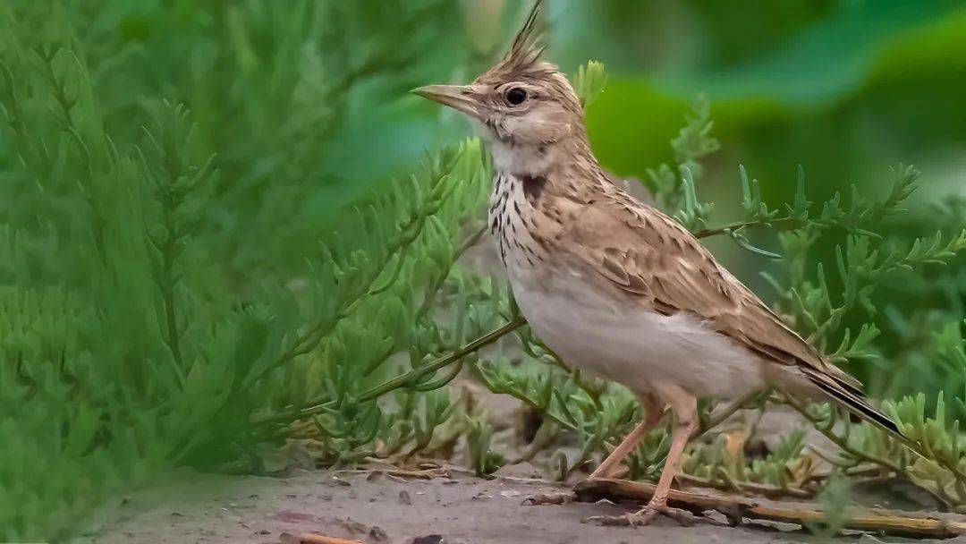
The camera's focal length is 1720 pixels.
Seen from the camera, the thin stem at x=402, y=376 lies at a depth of 47.7 cm.
